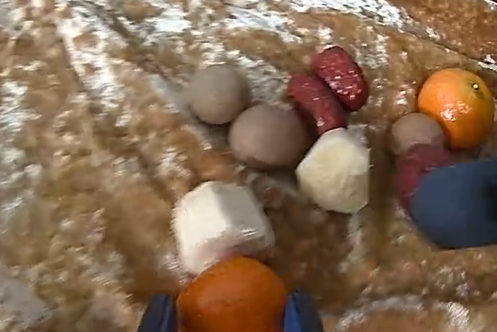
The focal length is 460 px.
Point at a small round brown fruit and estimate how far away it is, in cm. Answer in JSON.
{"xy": [270, 136], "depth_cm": 15.9}
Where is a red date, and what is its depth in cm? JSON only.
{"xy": [332, 65], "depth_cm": 17.5}
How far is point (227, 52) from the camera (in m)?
0.186
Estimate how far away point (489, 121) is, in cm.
16.7
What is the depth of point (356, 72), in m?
0.174
